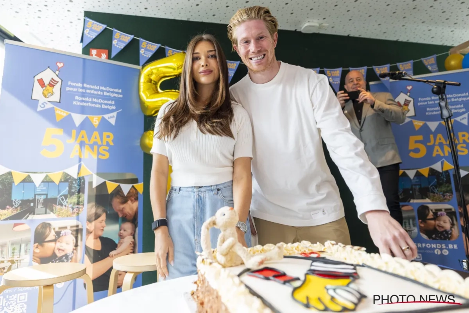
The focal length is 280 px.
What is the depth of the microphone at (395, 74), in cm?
228.4
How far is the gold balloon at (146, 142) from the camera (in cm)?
241.2
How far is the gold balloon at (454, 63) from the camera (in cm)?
331.8
